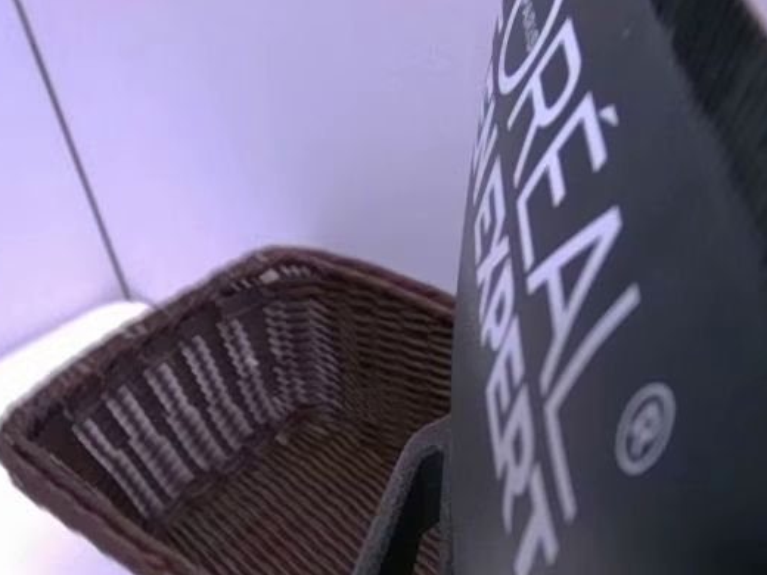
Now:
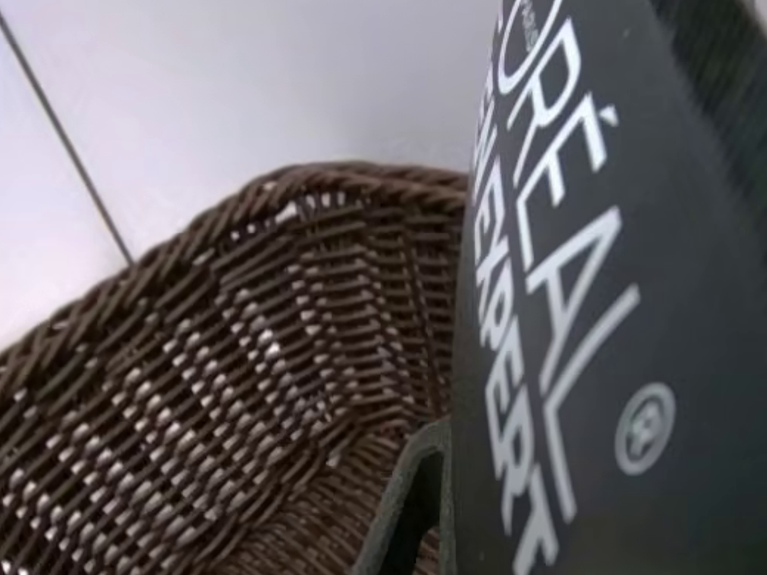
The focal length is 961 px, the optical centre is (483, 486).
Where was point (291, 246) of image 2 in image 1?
[267, 296]
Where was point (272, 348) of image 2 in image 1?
[250, 361]
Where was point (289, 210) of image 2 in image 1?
[270, 273]
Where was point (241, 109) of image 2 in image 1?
[238, 198]
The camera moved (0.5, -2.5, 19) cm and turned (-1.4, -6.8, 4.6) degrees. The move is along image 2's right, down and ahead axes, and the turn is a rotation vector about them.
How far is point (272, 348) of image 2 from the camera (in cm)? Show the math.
In image 1: (250, 361)
Lens distortion: small
Corrected for the turn = (250, 361) rotated by (1.4, 6.8, -4.6) degrees = (357, 354)
Disparity in x = 357 - 272 = 85 px
Pixels from centre = 357 - 483 = -126 px
Depth = (focal length * move right - pixels from centre * move ahead) / disparity = (961 * 0.5 - (-126) * 19) / 85 = (480.5 - (-2394)) / 85 = 2874.5 / 85 = 33.8 cm
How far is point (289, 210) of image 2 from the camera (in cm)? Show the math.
In image 1: (270, 273)
Lens distortion: small
Corrected for the turn = (270, 273) rotated by (1.4, 6.8, -4.6) degrees = (369, 266)
Disparity in x = 369 - 289 = 80 px
Pixels from centre = 369 - 483 = -114 px
Depth = (focal length * move right - pixels from centre * move ahead) / disparity = (961 * 0.5 - (-114) * 19) / 80 = (480.5 - (-2166)) / 80 = 2646.5 / 80 = 33.1 cm
